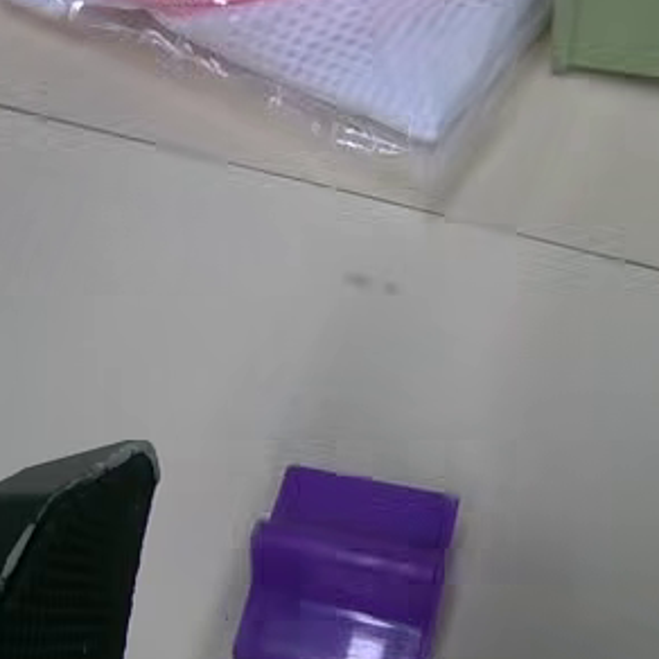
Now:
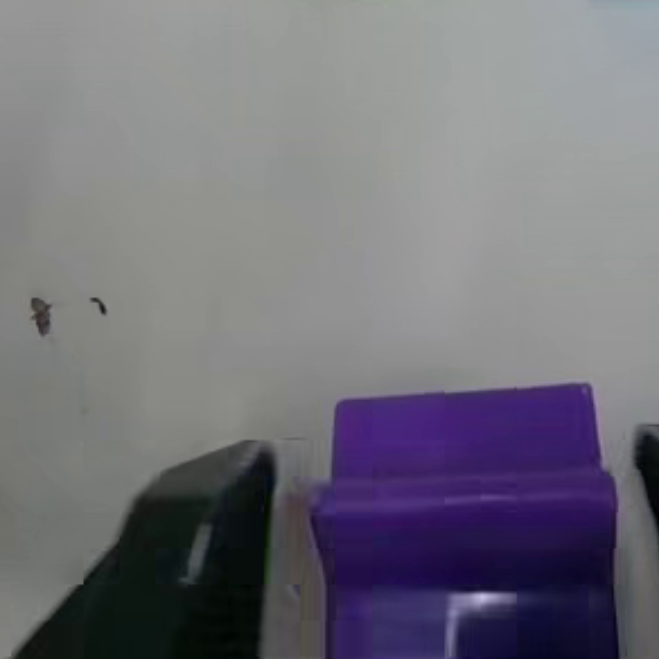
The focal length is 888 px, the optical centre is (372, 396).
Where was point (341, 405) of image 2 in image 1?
moved
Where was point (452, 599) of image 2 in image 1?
moved
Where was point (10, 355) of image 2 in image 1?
out of view
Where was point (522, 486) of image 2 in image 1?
on the gripper
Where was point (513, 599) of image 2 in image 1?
moved
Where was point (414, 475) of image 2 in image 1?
on the gripper
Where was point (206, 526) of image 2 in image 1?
on the gripper
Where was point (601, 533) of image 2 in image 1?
on the gripper
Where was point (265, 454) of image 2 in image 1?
on the gripper
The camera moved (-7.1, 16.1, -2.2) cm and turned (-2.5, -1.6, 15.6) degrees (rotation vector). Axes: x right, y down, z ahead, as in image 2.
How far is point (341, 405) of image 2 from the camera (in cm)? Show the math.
In image 1: it moved, so can't triangulate
Depth by eye ≈ 11.5 cm
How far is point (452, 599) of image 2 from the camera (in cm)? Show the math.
In image 1: it moved, so can't triangulate
Depth by eye ≈ 9.7 cm
